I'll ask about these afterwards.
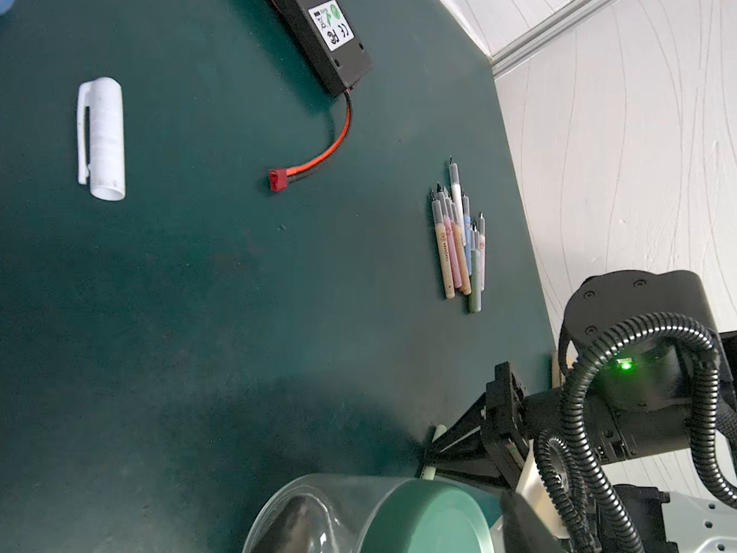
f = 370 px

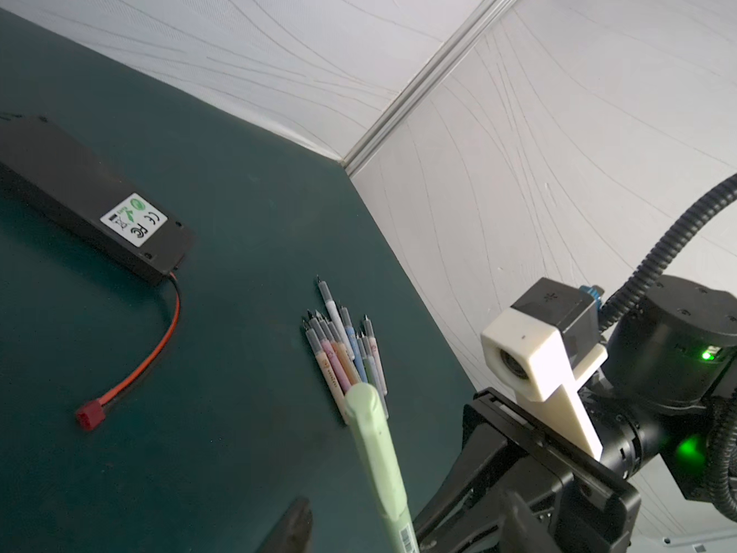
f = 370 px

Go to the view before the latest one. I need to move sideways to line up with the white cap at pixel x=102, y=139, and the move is 14 cm left.
